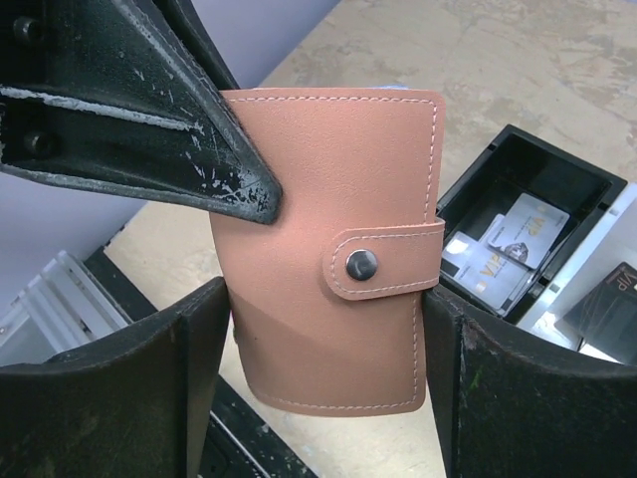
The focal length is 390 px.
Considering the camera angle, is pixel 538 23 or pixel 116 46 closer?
pixel 116 46

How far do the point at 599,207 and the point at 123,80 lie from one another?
379 mm

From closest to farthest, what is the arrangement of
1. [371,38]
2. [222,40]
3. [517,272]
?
[517,272] → [222,40] → [371,38]

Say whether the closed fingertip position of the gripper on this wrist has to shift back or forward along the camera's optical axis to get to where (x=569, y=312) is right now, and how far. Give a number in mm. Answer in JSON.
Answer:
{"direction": "forward", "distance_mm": 220}

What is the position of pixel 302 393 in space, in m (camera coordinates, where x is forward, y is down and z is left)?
(0.139, 0.053, 0.008)

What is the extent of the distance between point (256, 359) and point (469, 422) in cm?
7.5

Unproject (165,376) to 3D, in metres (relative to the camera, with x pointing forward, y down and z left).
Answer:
(0.091, 0.031, 0.037)

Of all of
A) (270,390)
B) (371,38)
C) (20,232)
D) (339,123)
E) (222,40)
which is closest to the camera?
(339,123)

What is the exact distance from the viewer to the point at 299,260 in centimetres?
12.3

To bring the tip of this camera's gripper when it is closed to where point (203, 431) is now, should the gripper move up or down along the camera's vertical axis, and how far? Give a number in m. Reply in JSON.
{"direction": "down", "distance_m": 0.042}

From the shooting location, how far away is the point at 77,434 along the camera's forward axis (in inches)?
2.40

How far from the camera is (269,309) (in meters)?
0.131

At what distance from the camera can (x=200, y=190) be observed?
0.117 m

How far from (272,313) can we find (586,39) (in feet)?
1.966

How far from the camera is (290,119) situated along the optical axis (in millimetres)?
113

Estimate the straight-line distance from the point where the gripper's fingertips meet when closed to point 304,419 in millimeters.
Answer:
307

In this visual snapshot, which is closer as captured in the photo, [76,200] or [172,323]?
[172,323]

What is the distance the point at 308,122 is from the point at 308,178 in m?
0.016

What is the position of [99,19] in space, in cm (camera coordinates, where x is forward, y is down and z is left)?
(10.2, -5.9, 6.0)

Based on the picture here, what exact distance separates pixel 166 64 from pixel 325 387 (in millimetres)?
112

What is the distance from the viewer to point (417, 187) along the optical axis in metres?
0.118

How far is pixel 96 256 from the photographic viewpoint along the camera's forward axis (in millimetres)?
565

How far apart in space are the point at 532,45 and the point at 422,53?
5.78 inches

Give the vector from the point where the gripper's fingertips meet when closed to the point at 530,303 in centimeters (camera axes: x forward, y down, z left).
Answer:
(18.0, 3.4, -17.5)

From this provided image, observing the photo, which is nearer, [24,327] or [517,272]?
[517,272]

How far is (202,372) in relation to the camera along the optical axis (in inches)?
4.63

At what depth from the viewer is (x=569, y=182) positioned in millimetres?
385
